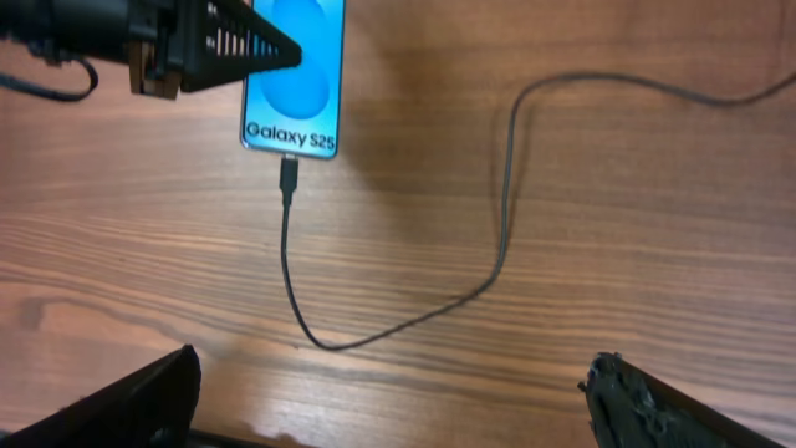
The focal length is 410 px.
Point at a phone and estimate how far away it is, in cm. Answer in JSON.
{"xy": [291, 95], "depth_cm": 28.4}
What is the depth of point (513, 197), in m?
0.360
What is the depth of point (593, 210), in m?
0.341
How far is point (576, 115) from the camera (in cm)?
34.6
